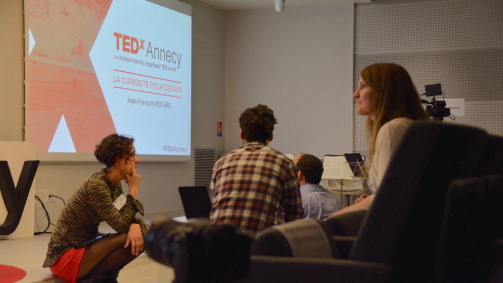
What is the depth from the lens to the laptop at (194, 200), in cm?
357.8
